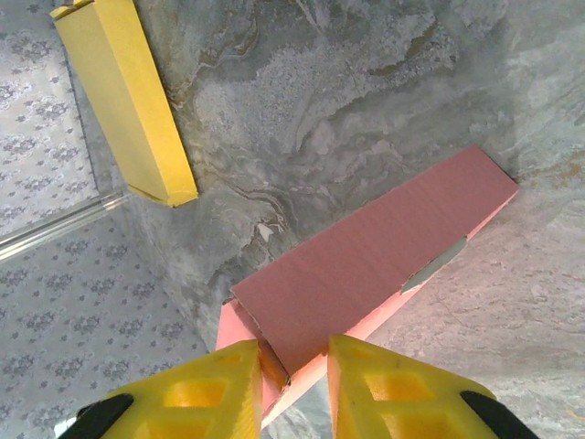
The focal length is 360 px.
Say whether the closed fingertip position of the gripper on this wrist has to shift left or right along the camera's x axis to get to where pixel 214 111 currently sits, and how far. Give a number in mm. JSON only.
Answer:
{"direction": "left", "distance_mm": 68}

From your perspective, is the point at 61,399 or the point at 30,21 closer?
the point at 30,21

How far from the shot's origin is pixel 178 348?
0.78 m

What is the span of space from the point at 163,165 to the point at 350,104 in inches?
8.98

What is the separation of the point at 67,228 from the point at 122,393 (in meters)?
0.91

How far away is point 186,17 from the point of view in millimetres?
264

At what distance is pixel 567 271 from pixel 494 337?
64mm

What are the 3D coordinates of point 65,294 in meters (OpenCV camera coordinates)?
(-0.496, 0.161, 0.768)

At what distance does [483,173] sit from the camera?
5.84 inches

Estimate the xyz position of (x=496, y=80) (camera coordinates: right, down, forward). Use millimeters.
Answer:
(80, -55, 140)

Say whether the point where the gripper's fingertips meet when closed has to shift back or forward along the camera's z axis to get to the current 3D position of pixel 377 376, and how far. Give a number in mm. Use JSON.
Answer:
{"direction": "back", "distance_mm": 22}

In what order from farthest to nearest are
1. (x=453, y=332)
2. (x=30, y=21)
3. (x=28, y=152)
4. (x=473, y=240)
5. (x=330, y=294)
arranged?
(x=28, y=152) → (x=30, y=21) → (x=453, y=332) → (x=473, y=240) → (x=330, y=294)

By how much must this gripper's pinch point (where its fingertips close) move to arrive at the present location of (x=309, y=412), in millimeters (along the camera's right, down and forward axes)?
(20, 229, 393)

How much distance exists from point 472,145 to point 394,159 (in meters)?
0.04

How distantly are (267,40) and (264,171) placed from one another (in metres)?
0.10

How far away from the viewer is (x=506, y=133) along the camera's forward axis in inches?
5.75

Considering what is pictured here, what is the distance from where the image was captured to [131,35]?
0.30m

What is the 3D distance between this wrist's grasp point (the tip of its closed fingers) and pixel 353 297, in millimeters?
22

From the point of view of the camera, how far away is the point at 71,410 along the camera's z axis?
0.67m

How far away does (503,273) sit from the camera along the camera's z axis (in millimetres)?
177

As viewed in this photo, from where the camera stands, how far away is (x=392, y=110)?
0.18 metres

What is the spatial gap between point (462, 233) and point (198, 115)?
0.26 m

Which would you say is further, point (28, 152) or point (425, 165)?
point (28, 152)

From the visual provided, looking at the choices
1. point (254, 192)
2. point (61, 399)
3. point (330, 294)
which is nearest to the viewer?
point (330, 294)

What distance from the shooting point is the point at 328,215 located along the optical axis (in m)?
0.26

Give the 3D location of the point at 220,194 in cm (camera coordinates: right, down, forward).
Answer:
(-7.4, -2.6, 36.2)
